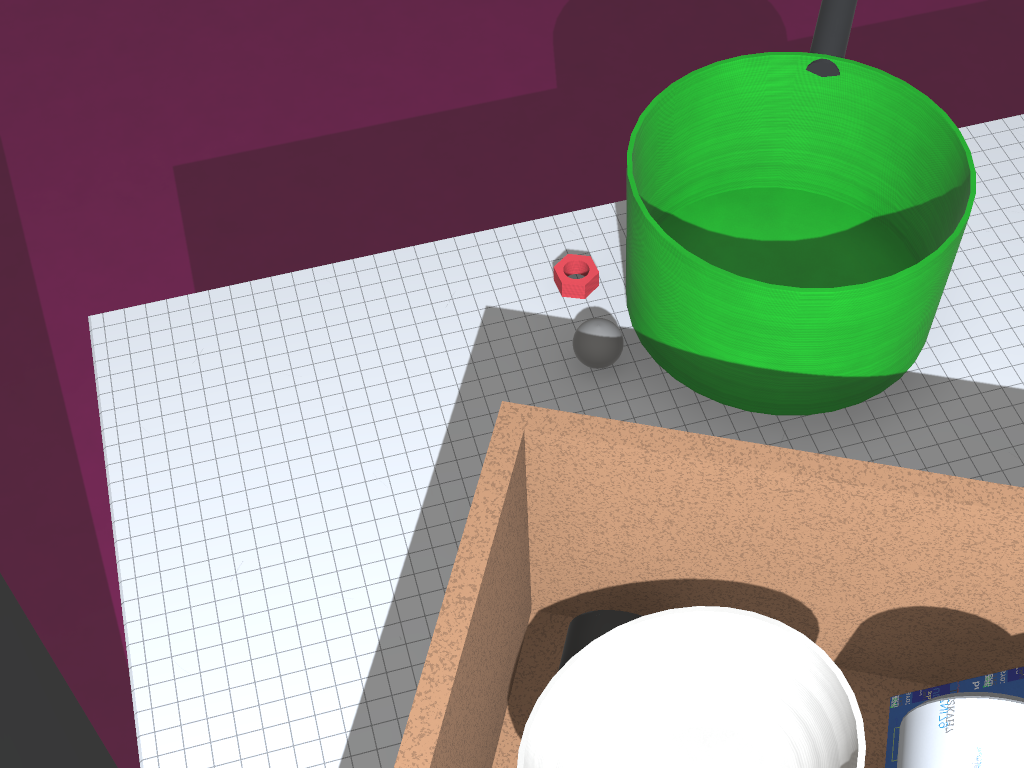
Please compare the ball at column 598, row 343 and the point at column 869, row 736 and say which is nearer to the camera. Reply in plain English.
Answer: That's the point at column 869, row 736.
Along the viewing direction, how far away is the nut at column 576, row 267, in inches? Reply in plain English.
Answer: The camera is 37.1 in from the nut at column 576, row 267.
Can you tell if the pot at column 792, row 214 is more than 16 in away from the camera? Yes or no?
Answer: Yes.
